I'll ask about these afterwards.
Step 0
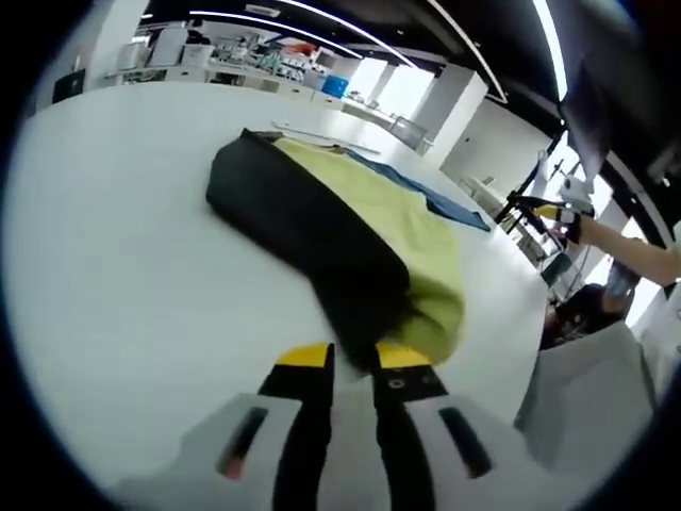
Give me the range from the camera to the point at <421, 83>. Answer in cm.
415.3

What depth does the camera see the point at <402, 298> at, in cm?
14.4

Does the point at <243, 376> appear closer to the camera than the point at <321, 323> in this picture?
yes

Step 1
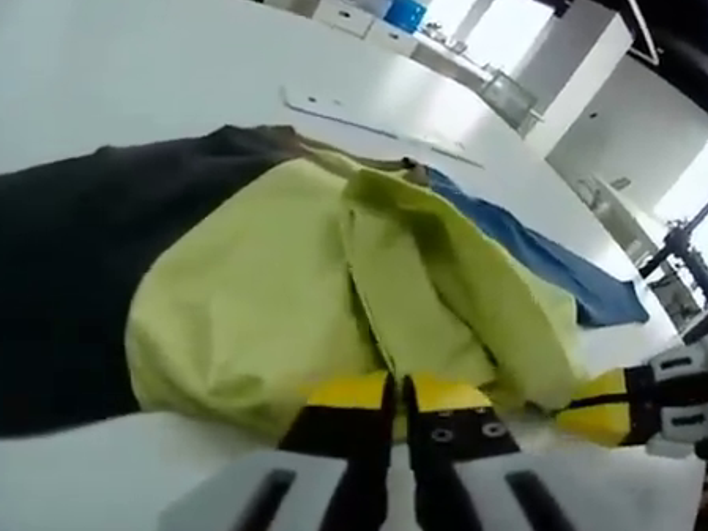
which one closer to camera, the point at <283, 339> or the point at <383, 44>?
point at <283, 339>

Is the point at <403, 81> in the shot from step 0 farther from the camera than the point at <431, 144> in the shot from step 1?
yes

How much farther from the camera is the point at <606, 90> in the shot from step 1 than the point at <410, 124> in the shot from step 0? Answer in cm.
79.5

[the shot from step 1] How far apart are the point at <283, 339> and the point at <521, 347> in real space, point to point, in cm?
11.1

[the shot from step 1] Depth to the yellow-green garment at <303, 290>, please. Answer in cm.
14.9

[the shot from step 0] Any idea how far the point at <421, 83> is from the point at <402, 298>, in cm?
596.1

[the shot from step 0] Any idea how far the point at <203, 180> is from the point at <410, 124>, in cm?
310.7

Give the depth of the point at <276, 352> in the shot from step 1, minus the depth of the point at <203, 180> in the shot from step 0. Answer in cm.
-5.9

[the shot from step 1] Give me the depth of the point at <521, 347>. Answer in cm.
14.5

